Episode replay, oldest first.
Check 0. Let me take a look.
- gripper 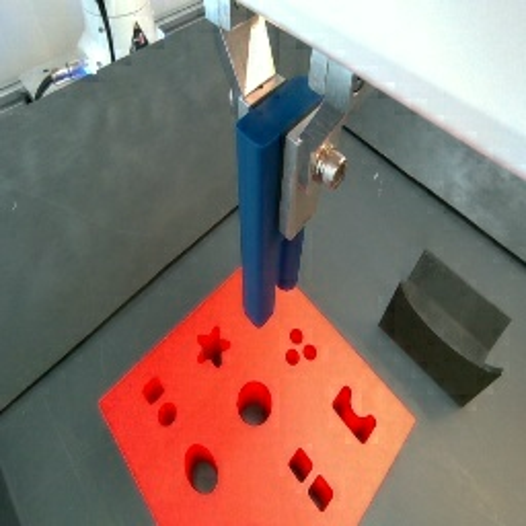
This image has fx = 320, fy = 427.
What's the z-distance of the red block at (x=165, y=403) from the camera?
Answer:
325 mm.
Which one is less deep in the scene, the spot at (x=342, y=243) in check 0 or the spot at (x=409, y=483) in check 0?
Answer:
The spot at (x=409, y=483) in check 0.
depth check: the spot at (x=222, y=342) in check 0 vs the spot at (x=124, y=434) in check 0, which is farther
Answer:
The spot at (x=222, y=342) in check 0.
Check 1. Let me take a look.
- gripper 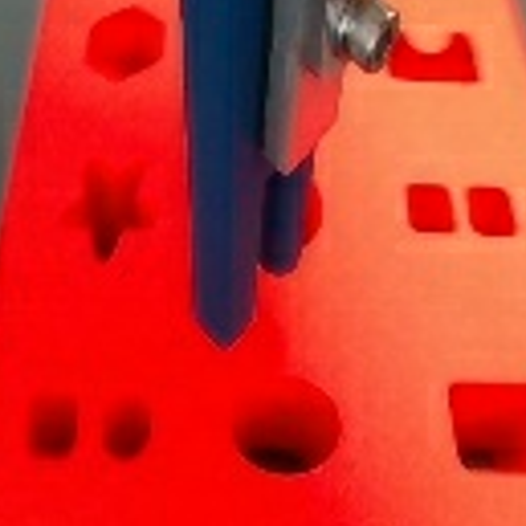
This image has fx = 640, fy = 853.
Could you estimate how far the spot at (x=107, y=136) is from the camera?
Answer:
262 mm.
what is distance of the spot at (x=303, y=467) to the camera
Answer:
252 mm.
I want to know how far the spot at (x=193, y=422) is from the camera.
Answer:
214 mm.
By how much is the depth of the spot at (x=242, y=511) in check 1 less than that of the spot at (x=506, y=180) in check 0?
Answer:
280 mm.
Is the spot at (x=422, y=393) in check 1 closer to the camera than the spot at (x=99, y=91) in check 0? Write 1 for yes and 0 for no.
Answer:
1
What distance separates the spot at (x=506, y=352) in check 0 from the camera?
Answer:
418 mm.
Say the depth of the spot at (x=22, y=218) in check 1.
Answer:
242 mm.
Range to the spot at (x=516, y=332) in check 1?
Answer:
240 mm.
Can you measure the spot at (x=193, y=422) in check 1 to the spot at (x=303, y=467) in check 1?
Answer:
57 mm.
